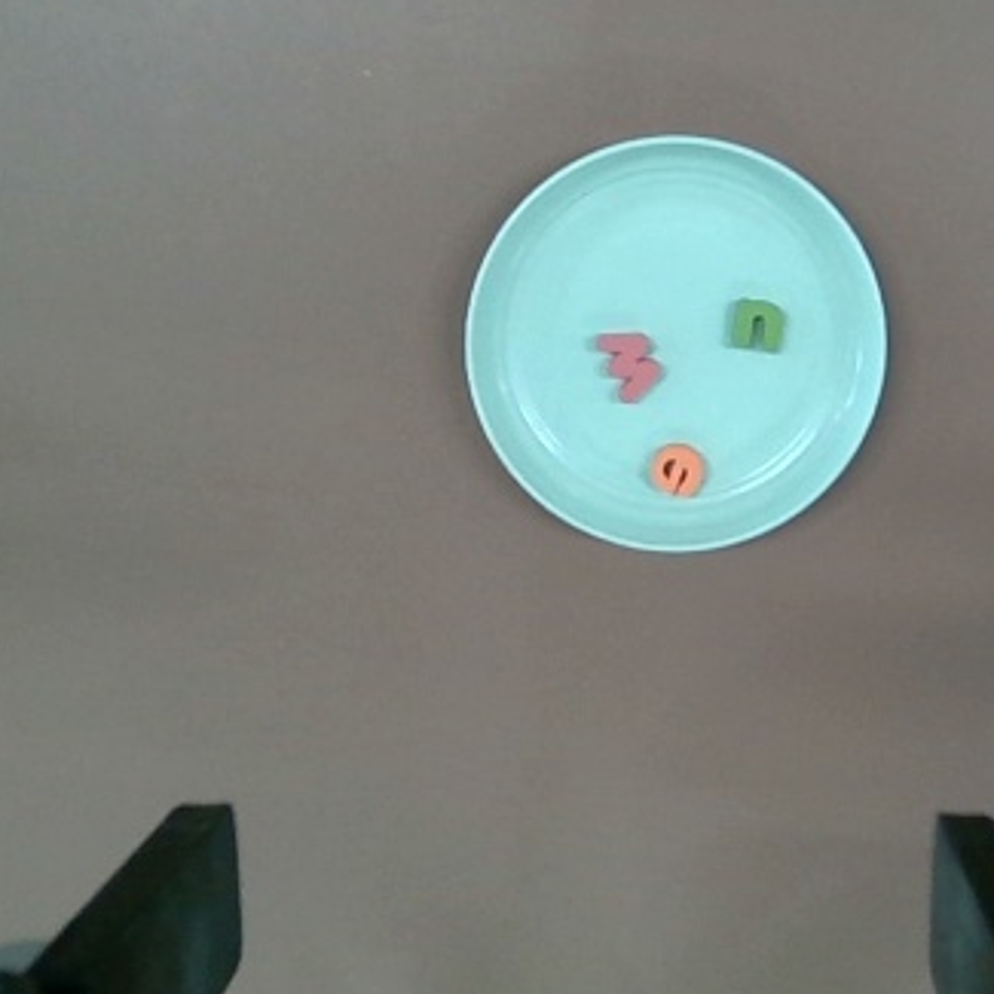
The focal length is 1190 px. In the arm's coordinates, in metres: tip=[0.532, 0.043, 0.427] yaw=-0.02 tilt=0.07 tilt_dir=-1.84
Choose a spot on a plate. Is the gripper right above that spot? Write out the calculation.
Plate: at (677, 252)
Going straight down, the gripper lands at: (659, 369)
Offset right in the picture ~ 0.010 m
Offset up in the picture ~ 0.056 m
Picture right, in the arm's axes = (cos(yaw), sin(yaw)) = (cos(-0.02), sin(-0.02)) = (1.000, -0.020)
Picture up, in the arm's axes = (-sin(yaw), cos(yaw)) = (0.020, 1.000)
Move = offset right * picture right + offset up * picture up = 0.010 * (1.000, -0.020) + 0.056 * (0.020, 1.000) = (0.011, 0.056) m
Goal = tip + move = (0.532, 0.043) + (0.011, 0.056) = (0.543, 0.099) m
Length of the move = sqrt(0.011**2 + 0.056**2) = 0.057 m
Lined up (within 0.02 m)? 0.057 >= 0.02, so no
